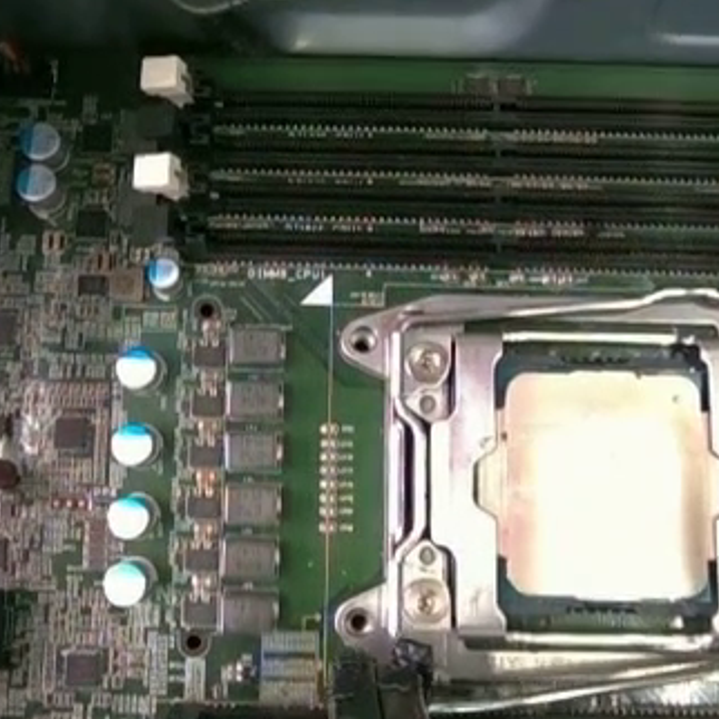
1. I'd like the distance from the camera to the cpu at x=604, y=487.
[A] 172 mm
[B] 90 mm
[A]
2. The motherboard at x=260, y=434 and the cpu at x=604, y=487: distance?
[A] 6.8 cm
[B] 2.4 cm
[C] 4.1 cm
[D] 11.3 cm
[A]
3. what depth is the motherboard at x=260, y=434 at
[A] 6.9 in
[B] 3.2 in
[A]
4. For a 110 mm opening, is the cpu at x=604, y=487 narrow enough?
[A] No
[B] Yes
[B]
